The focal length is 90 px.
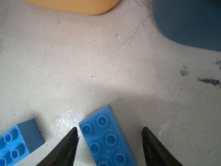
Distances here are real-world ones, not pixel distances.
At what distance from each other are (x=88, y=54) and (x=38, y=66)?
0.222 ft

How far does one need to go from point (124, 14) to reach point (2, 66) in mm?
171

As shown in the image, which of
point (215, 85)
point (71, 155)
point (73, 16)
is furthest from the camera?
point (73, 16)

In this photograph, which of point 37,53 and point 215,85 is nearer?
point 215,85

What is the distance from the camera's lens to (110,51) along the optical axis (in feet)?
0.354

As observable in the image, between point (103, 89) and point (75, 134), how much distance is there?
4.9 cm

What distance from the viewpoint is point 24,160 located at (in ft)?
0.379

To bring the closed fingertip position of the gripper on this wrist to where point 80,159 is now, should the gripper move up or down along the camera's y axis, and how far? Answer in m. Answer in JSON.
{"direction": "down", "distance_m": 0.031}

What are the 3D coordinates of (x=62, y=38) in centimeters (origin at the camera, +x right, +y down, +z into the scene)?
(-6.0, -5.2, 11.6)

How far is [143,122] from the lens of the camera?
10.1 cm

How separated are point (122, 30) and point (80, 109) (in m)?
0.098

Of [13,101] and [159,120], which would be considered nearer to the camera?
[159,120]

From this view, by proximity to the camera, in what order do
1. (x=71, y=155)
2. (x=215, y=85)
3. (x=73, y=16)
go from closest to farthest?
(x=71, y=155), (x=215, y=85), (x=73, y=16)

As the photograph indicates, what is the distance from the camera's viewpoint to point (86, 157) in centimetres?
10.7

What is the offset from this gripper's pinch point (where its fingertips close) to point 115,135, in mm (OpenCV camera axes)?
(4, -6, -11)

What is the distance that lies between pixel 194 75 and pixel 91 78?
10.9cm

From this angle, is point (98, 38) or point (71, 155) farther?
point (98, 38)

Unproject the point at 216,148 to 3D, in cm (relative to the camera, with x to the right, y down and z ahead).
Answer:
(10.5, 6.1, 9.3)

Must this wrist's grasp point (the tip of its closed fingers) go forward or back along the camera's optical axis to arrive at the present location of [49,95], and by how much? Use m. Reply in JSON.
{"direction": "forward", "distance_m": 0.019}

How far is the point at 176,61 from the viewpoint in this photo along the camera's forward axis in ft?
0.325

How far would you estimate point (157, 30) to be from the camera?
0.103 meters

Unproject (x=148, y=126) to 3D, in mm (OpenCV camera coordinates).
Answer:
(41, 44, 100)

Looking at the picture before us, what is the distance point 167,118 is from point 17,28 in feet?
0.707

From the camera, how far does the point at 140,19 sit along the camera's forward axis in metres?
0.105

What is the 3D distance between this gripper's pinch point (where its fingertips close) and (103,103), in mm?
31

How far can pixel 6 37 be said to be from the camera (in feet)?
0.413

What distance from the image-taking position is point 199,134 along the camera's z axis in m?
0.095
